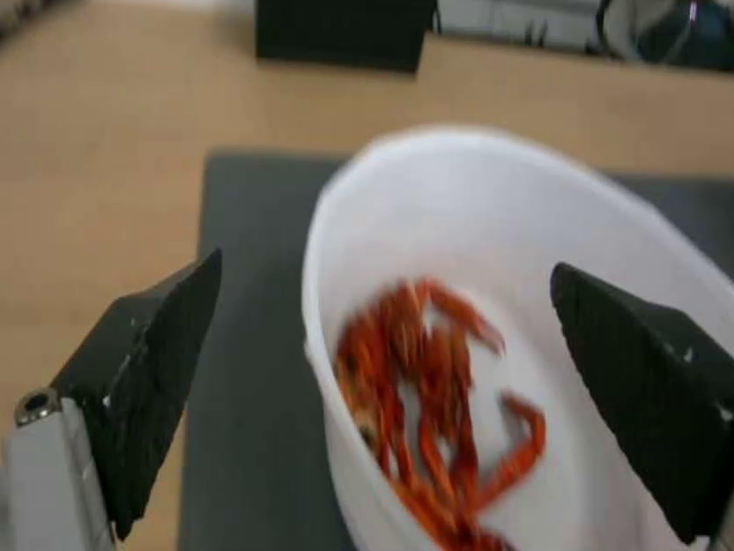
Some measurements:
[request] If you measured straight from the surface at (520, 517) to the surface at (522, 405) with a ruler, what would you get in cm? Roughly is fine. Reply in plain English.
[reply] Around 5 cm, point to point.
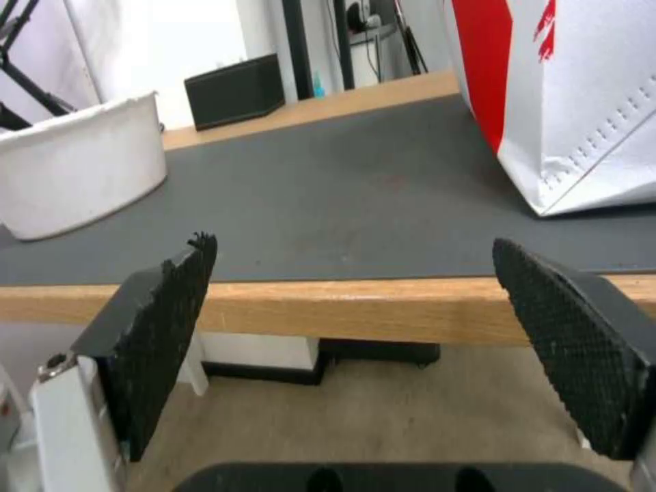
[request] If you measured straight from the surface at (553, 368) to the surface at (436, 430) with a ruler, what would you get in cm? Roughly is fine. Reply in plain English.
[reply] Around 102 cm, point to point.
